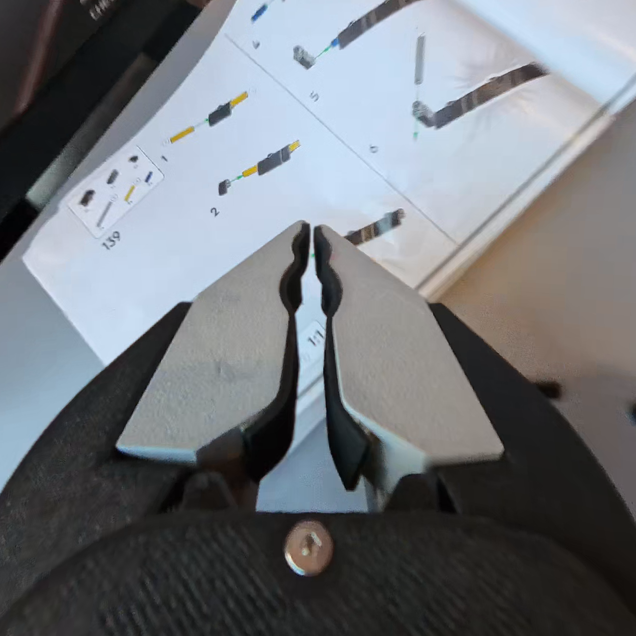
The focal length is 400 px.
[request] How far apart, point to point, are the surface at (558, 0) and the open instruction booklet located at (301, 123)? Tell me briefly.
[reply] My estimate is 136 mm.
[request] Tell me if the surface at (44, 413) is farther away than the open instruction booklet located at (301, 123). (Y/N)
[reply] Y.
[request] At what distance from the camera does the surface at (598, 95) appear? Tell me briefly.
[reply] The depth is 182 mm.
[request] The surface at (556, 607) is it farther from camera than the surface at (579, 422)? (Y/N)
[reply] N.
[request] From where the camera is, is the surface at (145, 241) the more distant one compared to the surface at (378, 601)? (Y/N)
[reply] Y.
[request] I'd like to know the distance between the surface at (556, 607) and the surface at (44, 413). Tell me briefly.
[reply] About 266 mm.
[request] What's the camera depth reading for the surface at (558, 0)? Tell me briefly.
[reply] 176 mm, roughly.
